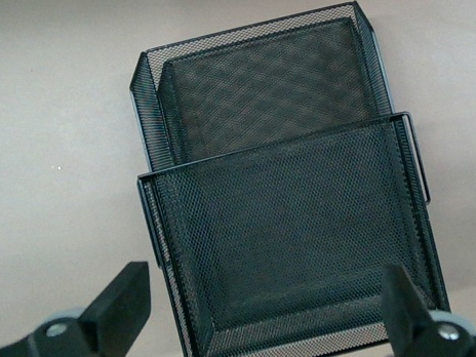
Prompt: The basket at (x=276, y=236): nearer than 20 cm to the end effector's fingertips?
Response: no

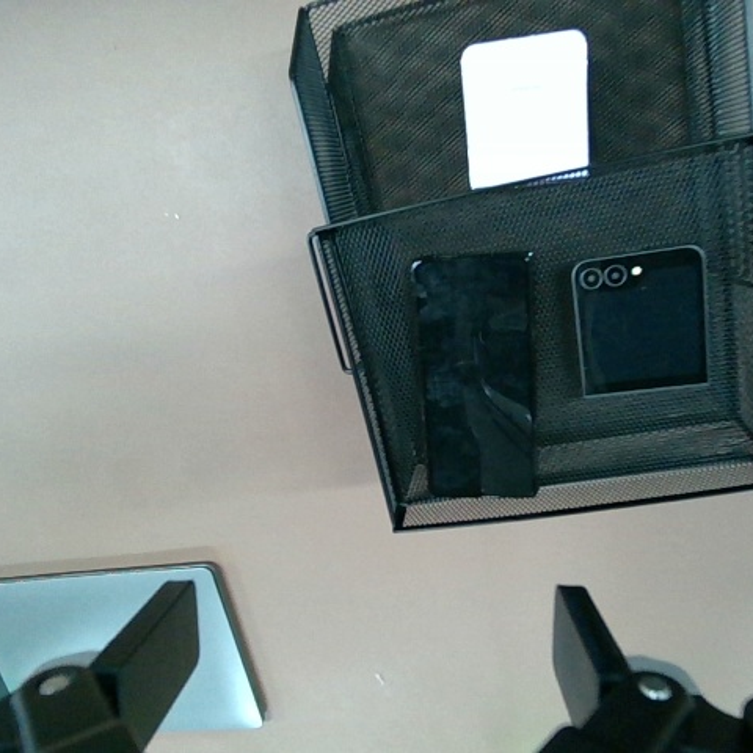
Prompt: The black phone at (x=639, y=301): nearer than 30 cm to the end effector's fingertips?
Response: yes

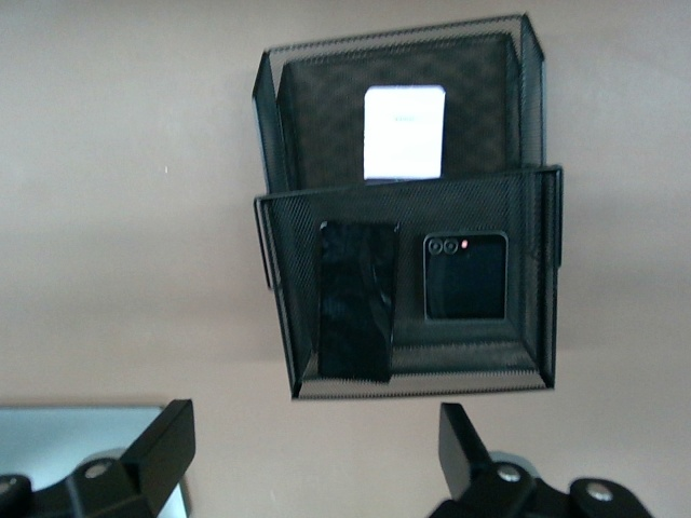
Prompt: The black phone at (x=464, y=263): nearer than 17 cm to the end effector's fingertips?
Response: no

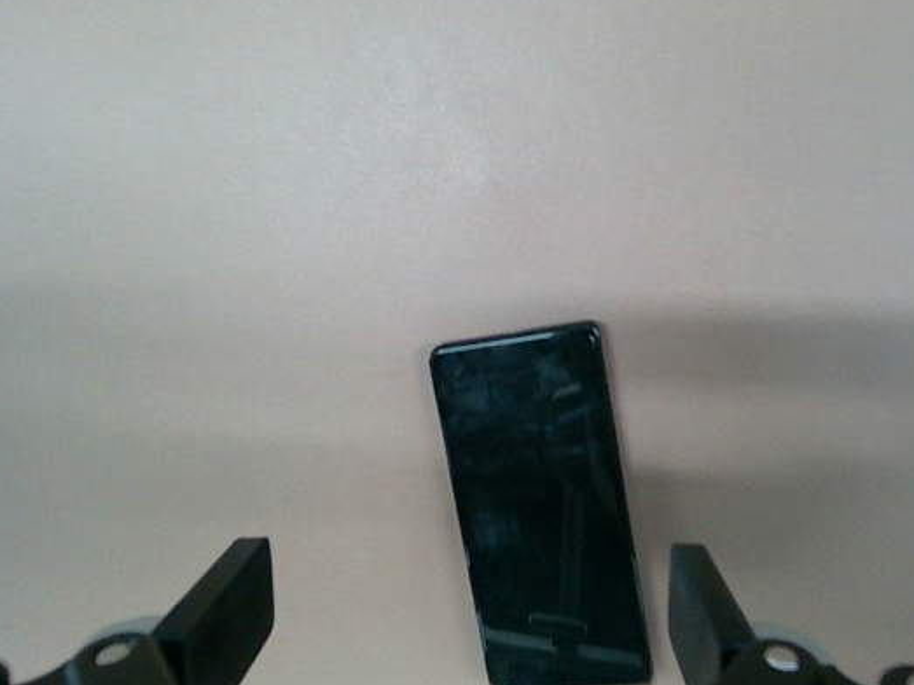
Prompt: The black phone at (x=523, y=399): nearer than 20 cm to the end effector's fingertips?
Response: yes

